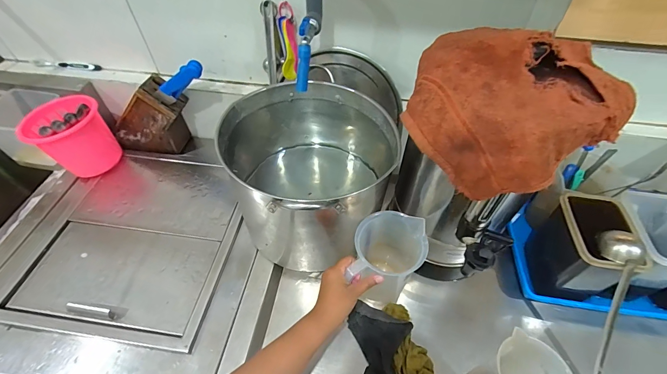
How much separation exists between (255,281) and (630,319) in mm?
749

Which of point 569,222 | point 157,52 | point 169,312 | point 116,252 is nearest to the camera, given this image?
point 569,222

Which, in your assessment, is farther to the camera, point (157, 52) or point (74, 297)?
point (157, 52)

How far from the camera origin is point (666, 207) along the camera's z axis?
0.655 meters

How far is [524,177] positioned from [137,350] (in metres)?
0.665

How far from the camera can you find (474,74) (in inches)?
15.36

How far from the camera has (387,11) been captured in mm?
626

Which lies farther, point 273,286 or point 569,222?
point 273,286

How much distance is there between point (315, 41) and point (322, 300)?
20.24 inches

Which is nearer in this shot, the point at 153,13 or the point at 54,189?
the point at 153,13

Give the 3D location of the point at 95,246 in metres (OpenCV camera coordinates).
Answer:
(-0.509, 0.127, 0.684)

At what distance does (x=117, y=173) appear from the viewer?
81.2 centimetres

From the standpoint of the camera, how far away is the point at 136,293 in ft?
2.041

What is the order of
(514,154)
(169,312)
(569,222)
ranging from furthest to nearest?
(169,312) > (569,222) > (514,154)

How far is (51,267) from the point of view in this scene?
66.1 centimetres

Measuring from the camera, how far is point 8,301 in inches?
24.17

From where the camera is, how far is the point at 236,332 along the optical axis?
0.578m

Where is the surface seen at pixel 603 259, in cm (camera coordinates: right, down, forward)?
(41.9, 11.2, 49.7)

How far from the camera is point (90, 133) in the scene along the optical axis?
0.725m

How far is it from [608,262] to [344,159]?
0.482 metres

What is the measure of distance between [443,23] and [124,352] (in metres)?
0.844

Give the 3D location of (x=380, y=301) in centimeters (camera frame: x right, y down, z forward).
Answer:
(9.3, 22.6, 62.8)

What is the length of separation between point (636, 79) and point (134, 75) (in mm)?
1207
